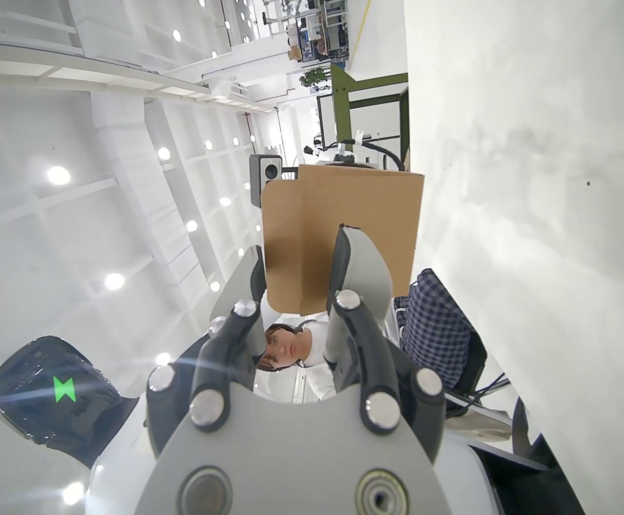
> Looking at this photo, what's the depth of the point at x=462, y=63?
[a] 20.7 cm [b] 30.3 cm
b
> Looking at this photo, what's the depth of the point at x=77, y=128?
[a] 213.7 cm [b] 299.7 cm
b
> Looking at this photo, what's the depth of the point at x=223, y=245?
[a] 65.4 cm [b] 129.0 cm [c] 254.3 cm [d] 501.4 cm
d
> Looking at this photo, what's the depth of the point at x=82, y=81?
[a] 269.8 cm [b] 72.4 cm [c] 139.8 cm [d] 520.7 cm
a
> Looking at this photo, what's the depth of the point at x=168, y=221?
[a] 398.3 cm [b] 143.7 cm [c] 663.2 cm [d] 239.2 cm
a
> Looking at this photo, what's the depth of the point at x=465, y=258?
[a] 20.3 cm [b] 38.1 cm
b
